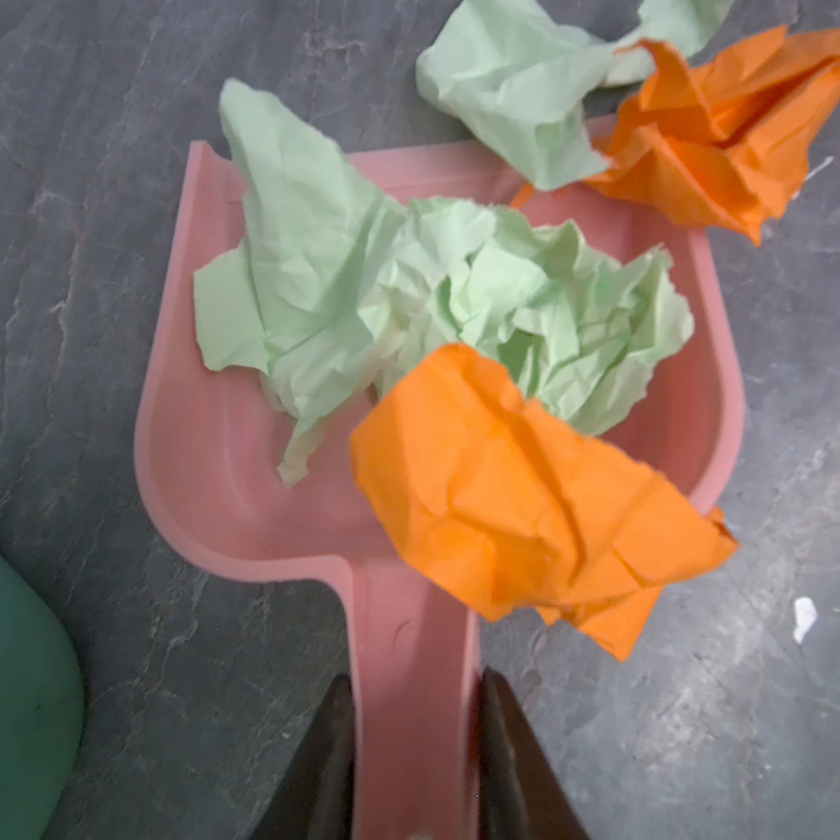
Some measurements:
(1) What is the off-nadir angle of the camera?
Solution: 10°.
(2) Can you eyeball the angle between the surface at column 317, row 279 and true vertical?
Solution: 73°.
